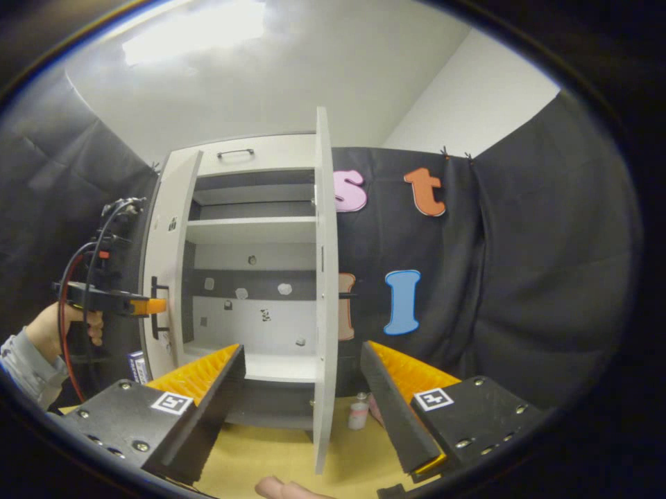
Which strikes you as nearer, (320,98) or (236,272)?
(236,272)

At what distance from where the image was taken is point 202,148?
1.783 feet

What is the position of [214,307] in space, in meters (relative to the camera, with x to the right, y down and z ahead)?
(-0.437, 0.248, 0.720)

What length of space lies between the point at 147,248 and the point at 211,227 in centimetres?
19.9

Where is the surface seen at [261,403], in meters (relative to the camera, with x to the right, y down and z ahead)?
(-0.218, 0.588, 0.549)

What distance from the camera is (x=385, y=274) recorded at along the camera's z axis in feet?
2.809

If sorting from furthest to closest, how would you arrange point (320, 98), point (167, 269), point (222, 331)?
1. point (320, 98)
2. point (222, 331)
3. point (167, 269)

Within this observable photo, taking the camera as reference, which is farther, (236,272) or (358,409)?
(236,272)

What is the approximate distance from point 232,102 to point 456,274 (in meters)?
2.260

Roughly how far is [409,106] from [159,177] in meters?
2.295

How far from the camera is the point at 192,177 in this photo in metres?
0.348

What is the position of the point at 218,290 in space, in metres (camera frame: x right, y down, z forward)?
(-0.421, 0.172, 0.737)

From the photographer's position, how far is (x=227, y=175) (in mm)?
544

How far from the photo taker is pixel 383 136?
2.271 metres

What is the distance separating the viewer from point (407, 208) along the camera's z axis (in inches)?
36.28

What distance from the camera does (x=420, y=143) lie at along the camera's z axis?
157.0cm

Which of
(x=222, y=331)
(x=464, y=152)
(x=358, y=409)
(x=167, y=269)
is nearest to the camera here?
(x=167, y=269)

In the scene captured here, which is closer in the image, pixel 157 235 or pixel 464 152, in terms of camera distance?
pixel 157 235

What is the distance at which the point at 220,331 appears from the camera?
27.63 inches

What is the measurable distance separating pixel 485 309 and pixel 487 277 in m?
0.158

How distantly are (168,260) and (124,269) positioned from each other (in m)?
0.821

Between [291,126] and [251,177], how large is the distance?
184.8cm

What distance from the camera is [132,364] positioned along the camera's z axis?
0.394 metres
